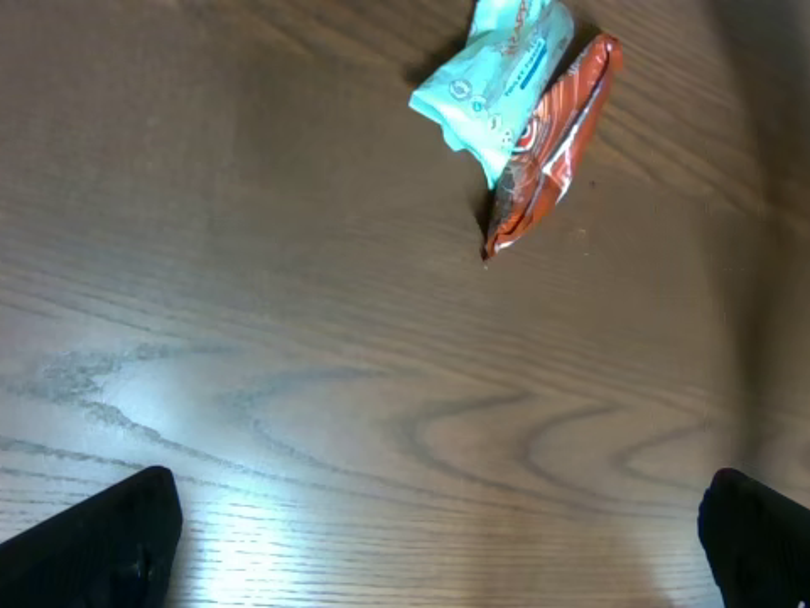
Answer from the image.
[request] Along the direction of approach, how far does the red wrapper lie ahead of the tips?
[reply] Still 29.6 cm.
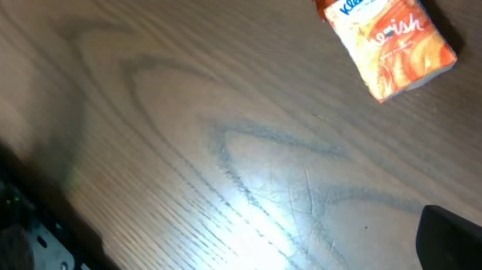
[request] Along the direction of approach, how far does the orange-and-white packet lie ahead of the tips?
[reply] Still 15.9 cm.
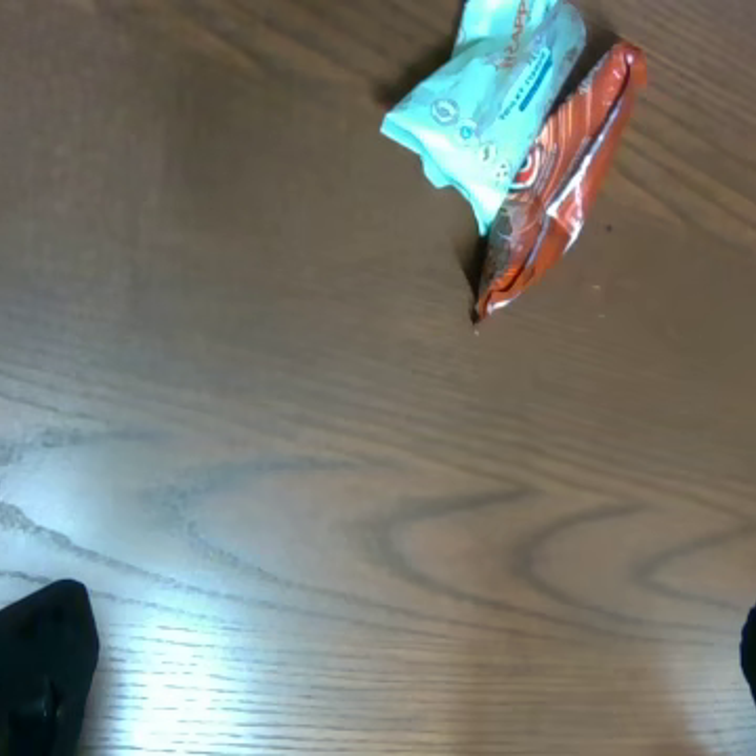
[request] Along the direction of approach, how far does the red wrapper @ (x=534, y=229) lie ahead of the tips?
[reply] Still 29.2 cm.
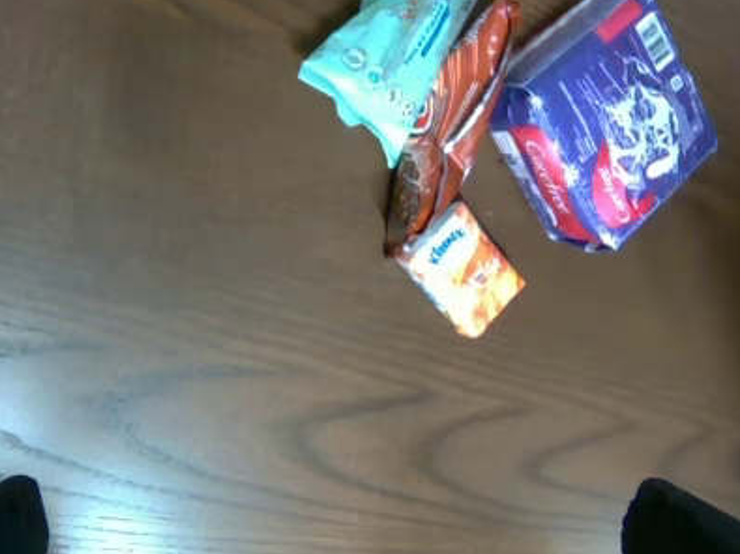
[request] Along the direction of approach, how far does the green packet lie ahead of the tips?
[reply] Still 28.3 cm.
